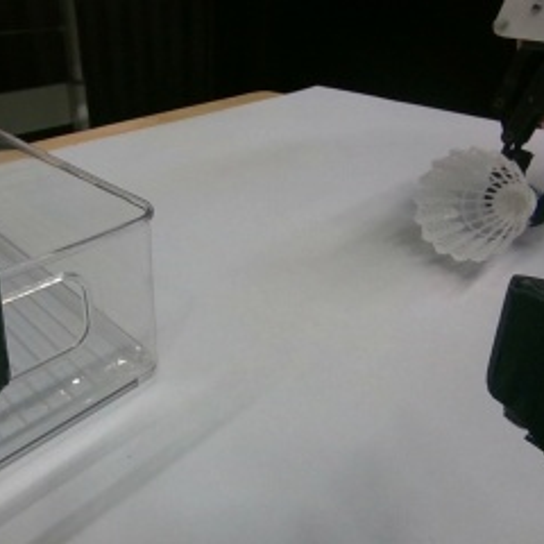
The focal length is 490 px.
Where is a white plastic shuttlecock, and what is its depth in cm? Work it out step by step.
Position in the image: (477, 198)
Edges: (434, 161), (506, 243)
Span in the image = √((506 - 434)² + (243 - 161)²) = 109 px
True span ≈ 6.2 cm
Distance from the camera = focal length · true span / span in the image = 490 · 6.2 / 109 = 27.9 cm
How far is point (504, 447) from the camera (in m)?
0.187
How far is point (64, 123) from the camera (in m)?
2.019
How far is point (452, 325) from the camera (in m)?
0.250
